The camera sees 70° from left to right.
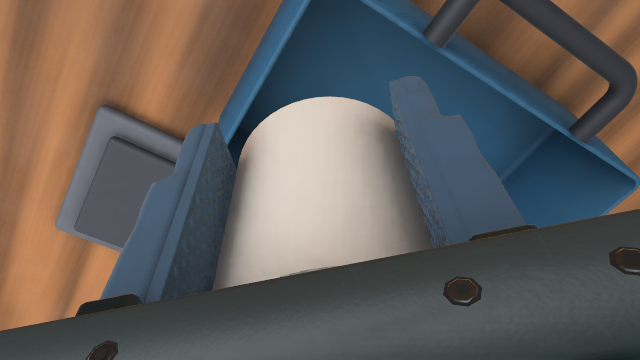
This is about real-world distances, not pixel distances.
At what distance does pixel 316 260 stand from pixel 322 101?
2.88 inches

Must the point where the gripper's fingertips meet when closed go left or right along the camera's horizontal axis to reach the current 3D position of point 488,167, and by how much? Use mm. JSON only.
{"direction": "right", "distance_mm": 40}

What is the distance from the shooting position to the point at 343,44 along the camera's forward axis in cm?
30.0

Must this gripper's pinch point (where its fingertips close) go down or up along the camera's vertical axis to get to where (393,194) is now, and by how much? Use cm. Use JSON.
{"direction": "down", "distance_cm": 2.1}

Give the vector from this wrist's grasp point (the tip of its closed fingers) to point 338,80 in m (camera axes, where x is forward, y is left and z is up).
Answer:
(0.163, -0.016, 0.051)

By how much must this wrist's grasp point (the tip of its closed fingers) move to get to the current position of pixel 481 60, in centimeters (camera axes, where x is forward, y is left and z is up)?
(10.6, -9.5, 5.0)

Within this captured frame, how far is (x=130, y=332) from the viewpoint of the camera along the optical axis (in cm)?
6.7

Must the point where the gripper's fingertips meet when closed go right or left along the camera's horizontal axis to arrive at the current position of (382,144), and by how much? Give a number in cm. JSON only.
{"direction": "right", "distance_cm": 2.3}

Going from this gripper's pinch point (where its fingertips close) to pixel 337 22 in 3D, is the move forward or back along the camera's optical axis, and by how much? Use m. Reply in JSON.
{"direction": "forward", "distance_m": 0.140}

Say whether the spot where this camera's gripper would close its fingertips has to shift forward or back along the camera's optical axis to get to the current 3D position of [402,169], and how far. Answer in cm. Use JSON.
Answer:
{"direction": "back", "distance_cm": 2.0}

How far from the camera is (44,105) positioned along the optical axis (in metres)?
0.322

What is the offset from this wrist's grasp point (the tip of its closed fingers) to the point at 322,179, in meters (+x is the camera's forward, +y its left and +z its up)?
(-0.035, -0.004, -0.017)

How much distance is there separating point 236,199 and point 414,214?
53 mm

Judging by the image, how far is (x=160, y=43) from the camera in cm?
29.9

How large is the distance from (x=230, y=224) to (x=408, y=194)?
50 millimetres

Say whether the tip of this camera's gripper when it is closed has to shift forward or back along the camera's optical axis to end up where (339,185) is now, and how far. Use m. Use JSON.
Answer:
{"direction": "back", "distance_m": 0.037}

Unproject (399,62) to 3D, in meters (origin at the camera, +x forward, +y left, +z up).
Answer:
(0.308, -0.053, 0.079)

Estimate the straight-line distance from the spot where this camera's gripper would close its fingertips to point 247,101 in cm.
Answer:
8.5

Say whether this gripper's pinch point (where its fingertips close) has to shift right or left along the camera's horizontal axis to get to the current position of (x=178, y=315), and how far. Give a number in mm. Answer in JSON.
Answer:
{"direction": "left", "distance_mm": 17}

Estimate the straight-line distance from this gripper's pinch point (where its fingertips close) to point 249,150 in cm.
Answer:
2.1
